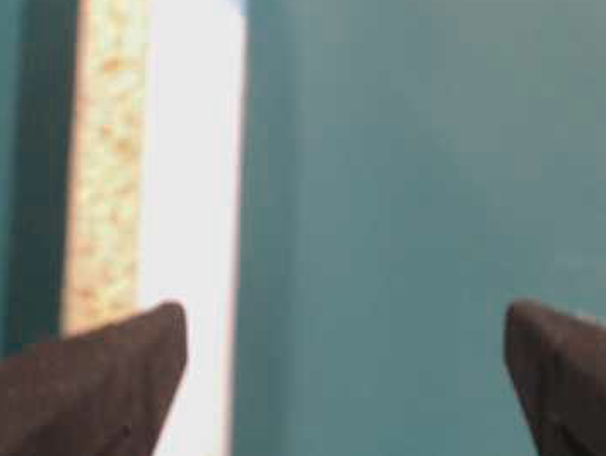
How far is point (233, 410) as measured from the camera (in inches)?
10.00

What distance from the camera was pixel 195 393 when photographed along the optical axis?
0.237m

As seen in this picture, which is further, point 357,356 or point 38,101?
point 38,101

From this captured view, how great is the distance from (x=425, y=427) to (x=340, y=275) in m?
0.040

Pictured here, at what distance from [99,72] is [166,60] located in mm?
14

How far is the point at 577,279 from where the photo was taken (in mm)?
240

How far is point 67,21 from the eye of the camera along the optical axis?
28.1 cm

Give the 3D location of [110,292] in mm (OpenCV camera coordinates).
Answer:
(-38, 13, 212)

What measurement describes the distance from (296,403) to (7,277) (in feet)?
0.269

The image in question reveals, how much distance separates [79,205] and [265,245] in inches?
2.18

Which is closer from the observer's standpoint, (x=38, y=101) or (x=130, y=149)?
(x=130, y=149)

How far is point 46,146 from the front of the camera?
0.277 metres

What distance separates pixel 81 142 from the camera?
220 mm

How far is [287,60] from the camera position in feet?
0.869

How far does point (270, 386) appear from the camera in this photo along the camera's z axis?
253 mm

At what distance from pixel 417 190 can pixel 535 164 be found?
0.089 feet

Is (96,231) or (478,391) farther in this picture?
(478,391)

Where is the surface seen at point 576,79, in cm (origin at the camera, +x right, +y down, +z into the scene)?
(6.2, -3.4, 24.7)

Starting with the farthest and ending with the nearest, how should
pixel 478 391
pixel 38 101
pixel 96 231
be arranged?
pixel 38 101 → pixel 478 391 → pixel 96 231

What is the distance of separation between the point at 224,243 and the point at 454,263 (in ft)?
0.176

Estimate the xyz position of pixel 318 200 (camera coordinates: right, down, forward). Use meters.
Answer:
(0.004, -0.006, 0.258)

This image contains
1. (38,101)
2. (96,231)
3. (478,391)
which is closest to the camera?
(96,231)

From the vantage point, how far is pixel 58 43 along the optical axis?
28.0 cm
